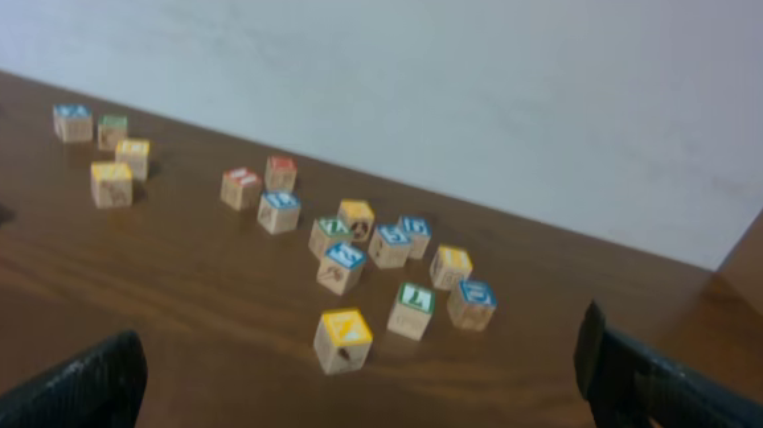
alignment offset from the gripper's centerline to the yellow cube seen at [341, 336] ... 0.5 inches to the left and 5.1 inches down
